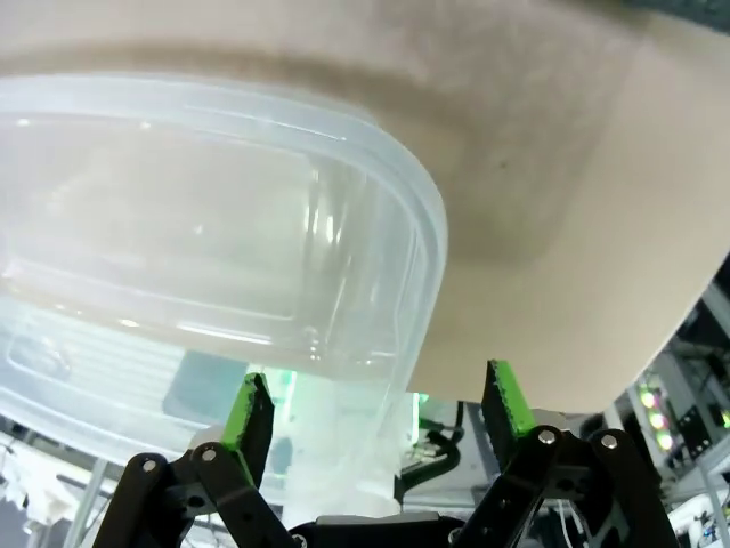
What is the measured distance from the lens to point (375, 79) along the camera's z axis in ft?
0.56

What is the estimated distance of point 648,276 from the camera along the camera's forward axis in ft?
0.73

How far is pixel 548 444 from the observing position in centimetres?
9.3

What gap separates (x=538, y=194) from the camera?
0.649 ft

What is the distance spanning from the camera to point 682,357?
0.92 m

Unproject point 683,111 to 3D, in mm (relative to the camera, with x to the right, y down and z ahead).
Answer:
(165, -90, 159)

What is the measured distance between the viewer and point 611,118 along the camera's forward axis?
0.555ft

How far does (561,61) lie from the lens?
15.7 centimetres

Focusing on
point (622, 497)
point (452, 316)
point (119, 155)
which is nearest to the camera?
point (622, 497)

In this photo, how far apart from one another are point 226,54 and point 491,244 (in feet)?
0.55

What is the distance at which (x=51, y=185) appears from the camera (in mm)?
206

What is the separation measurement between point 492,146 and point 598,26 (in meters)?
0.08

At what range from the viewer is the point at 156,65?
6.53 inches

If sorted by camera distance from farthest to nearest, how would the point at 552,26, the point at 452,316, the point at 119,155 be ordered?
the point at 452,316 → the point at 119,155 → the point at 552,26

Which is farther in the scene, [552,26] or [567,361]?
[567,361]

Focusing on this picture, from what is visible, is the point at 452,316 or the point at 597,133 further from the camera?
the point at 452,316

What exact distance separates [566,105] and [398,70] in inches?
3.19

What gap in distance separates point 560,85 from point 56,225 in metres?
0.31

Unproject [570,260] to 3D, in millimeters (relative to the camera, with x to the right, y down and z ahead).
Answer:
(116, -12, 220)

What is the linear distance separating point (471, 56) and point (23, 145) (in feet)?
0.89

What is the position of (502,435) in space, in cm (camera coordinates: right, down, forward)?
(3.8, 4.4, 11.0)

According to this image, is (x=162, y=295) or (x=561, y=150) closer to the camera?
(x=561, y=150)

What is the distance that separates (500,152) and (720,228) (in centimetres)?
16.7
